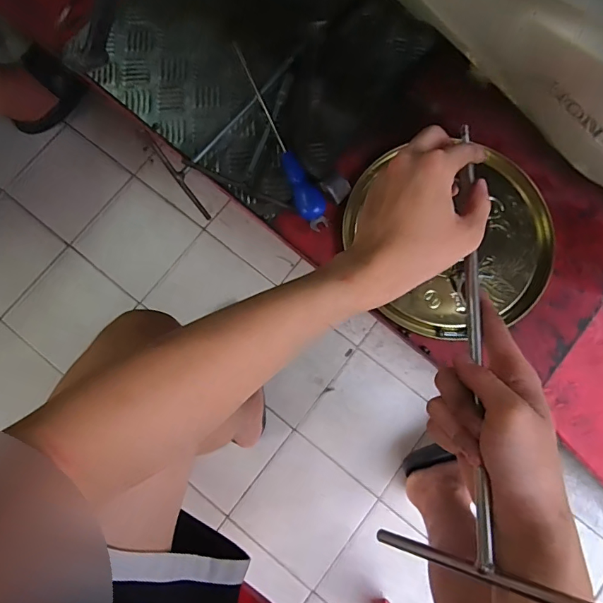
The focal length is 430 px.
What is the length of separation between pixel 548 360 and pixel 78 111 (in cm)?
101.2

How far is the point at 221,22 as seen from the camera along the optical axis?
0.63 m

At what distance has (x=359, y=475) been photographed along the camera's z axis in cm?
82.0

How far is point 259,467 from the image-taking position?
0.82 metres

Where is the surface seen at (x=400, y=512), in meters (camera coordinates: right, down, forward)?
(0.178, 0.379, 0.781)

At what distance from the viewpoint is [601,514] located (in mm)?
796

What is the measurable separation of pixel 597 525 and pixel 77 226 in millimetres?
1168

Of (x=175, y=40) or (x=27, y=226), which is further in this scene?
(x=27, y=226)

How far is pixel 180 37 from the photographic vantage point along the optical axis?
0.63 metres

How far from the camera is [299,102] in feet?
1.90

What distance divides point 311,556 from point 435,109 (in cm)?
77.9

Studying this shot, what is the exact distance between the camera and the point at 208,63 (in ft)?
2.02

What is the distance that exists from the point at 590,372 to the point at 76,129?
1110 millimetres

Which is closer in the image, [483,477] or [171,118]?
[483,477]

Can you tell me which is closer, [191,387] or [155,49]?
[191,387]

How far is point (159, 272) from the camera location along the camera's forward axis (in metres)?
0.90

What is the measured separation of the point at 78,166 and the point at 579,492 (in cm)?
120.0

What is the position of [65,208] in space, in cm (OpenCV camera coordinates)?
(-50.6, -19.9, 93.1)

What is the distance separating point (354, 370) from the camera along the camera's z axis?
33.30 inches

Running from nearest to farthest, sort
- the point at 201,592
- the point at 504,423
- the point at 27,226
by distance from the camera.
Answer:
1. the point at 504,423
2. the point at 201,592
3. the point at 27,226

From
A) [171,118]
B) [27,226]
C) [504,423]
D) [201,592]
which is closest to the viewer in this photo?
[504,423]

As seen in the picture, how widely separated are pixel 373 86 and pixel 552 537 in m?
0.62

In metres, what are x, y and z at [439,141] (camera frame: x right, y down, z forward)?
(0.106, -0.123, 0.335)
